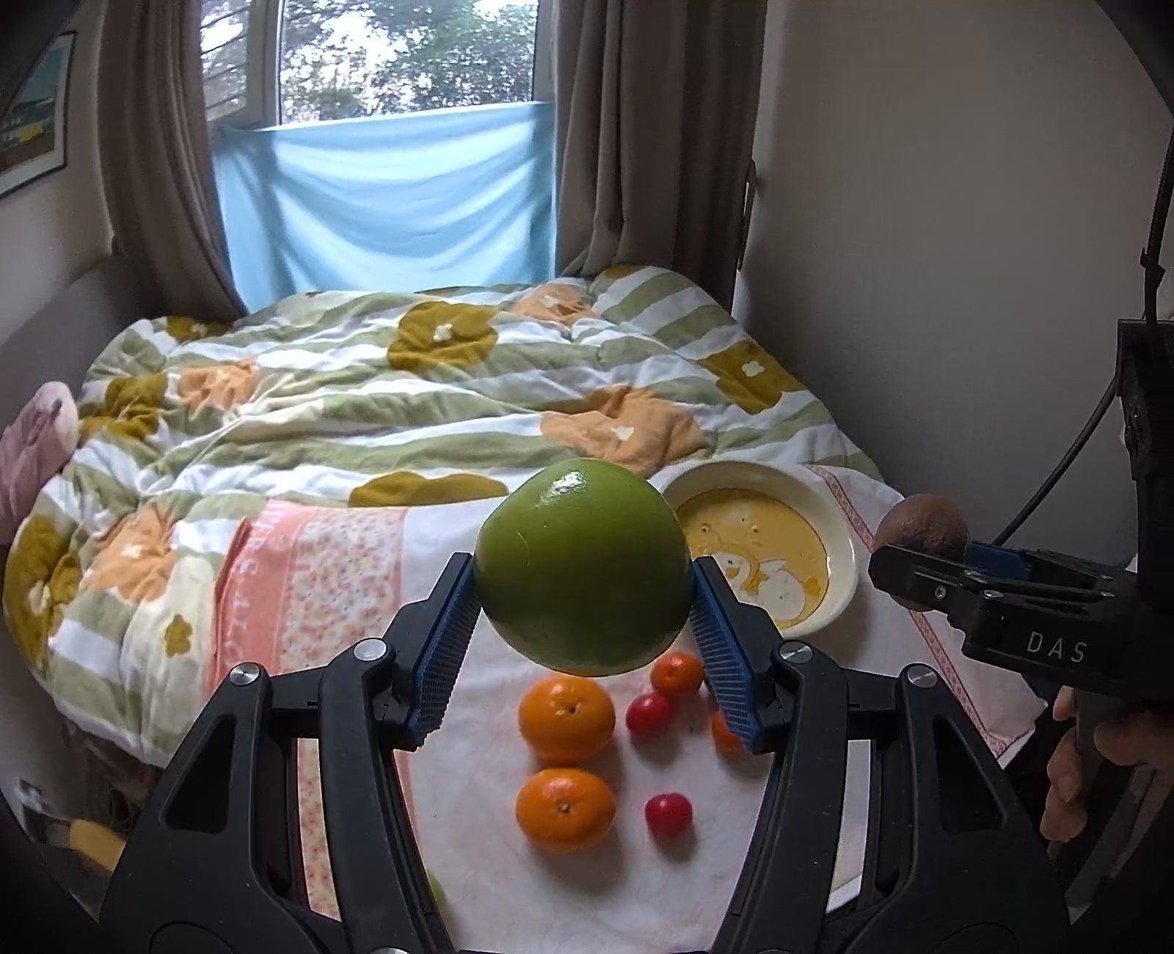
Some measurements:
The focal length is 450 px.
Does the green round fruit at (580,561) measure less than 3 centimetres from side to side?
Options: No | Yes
No

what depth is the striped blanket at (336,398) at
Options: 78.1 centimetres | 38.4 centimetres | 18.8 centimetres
78.1 centimetres

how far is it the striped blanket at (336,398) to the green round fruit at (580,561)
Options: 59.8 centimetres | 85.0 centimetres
85.0 centimetres

